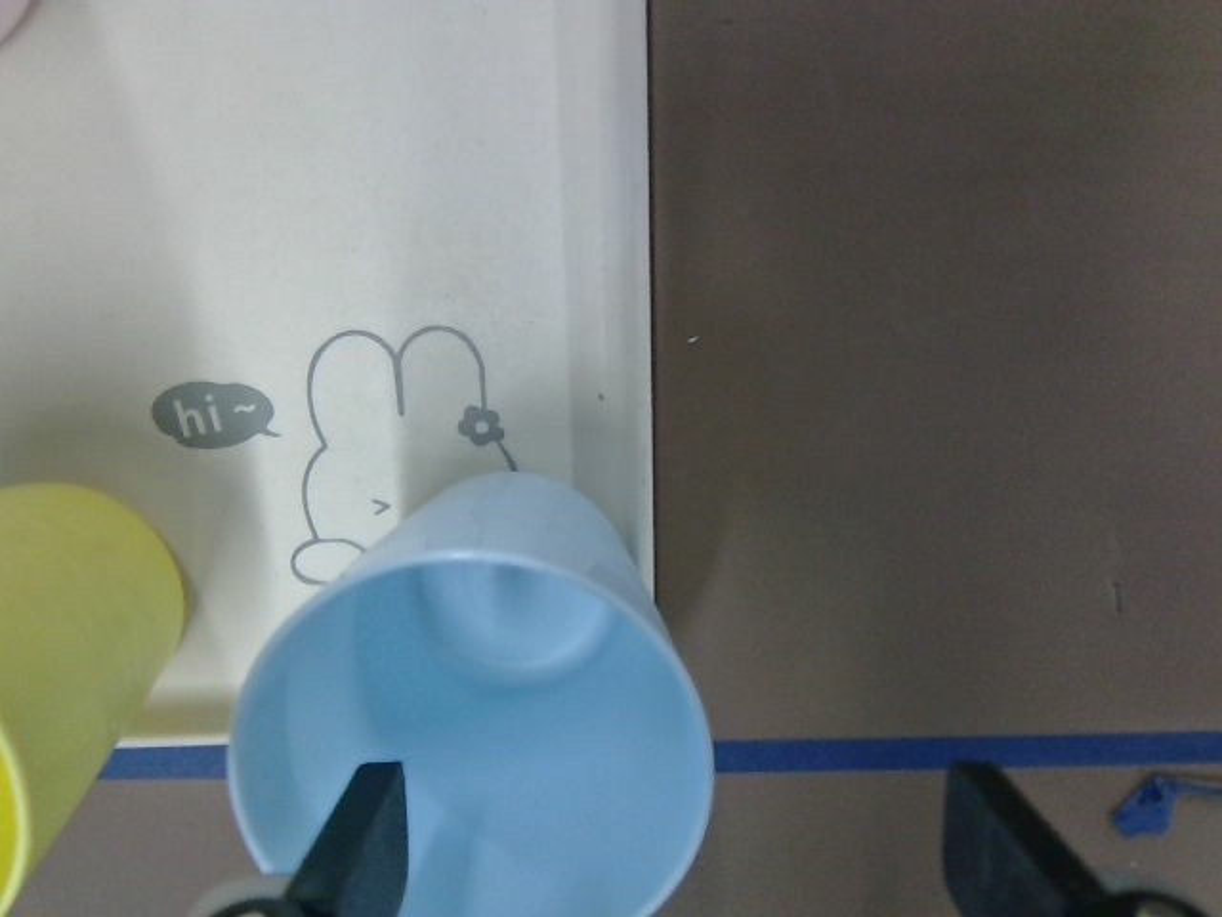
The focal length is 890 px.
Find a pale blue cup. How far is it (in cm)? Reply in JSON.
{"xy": [478, 726], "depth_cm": 20.3}
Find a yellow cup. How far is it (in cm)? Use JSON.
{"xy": [75, 629], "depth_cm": 16.6}
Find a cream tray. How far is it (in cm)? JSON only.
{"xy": [478, 209], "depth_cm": 19.9}
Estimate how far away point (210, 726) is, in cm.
22.9
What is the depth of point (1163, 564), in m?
0.229
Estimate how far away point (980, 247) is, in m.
0.207
